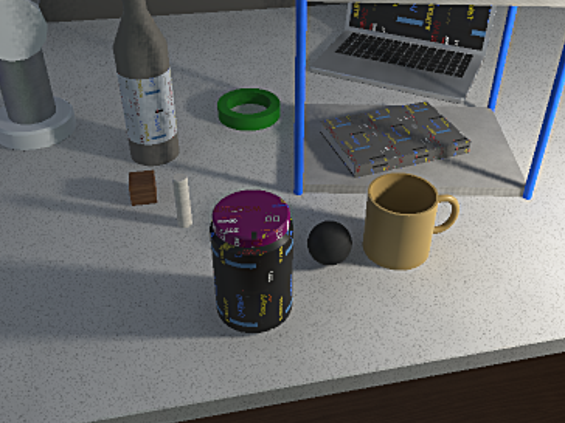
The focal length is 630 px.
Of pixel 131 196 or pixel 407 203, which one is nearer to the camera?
pixel 407 203

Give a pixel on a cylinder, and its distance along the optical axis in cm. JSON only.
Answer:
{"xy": [182, 200], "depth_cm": 84.1}

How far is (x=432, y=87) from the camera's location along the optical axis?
3.809ft

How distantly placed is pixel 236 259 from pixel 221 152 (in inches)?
15.42

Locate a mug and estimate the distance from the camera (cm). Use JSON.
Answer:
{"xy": [402, 231], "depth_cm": 76.5}

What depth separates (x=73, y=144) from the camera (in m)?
1.032

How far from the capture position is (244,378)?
2.241ft

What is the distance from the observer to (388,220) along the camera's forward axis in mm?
762

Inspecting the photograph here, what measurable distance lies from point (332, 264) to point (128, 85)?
1.278 feet

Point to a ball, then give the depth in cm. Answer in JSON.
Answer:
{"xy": [329, 242], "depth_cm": 77.6}

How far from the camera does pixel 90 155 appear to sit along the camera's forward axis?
39.66 inches

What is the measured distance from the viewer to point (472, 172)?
37.11 inches

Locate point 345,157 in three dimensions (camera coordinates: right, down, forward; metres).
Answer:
(0.096, -0.083, 0.955)

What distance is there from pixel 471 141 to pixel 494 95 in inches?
4.95

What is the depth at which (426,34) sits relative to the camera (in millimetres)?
1300

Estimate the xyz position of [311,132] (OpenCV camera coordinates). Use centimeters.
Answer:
(4.7, -13.0, 103.1)

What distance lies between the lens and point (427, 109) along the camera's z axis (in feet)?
3.437

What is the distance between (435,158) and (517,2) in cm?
28.9
